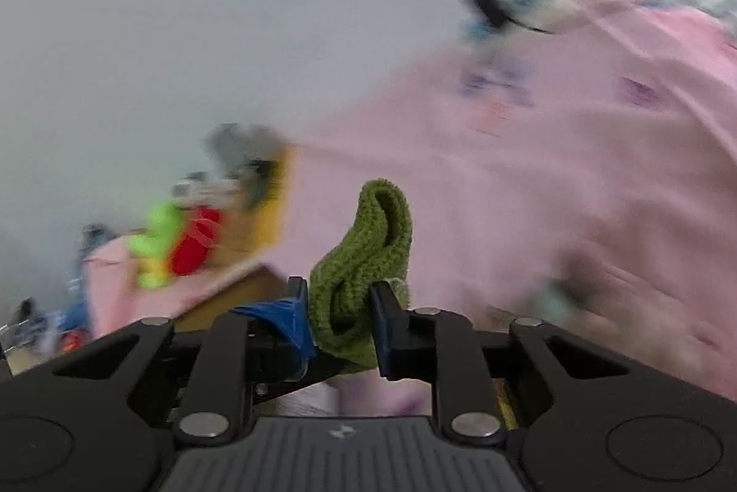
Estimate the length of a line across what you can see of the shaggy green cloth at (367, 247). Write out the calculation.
Real size ≈ 6.1 cm
Opposite edges: (332, 354), (389, 182)
Size in the image = √((389 − 332)² + (354 − 182)²) = 181 px
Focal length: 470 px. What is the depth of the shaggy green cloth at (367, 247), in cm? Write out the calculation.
Depth = focal length × real size ÷ size in the image = 470 × 6.1 ÷ 181 = 15.8 cm
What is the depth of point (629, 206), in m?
0.32
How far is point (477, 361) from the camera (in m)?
0.08
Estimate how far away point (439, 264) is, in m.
0.43
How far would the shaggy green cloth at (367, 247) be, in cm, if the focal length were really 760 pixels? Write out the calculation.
Depth = focal length × real size ÷ size in the image = 760 × 6.1 ÷ 181 = 25.6 cm
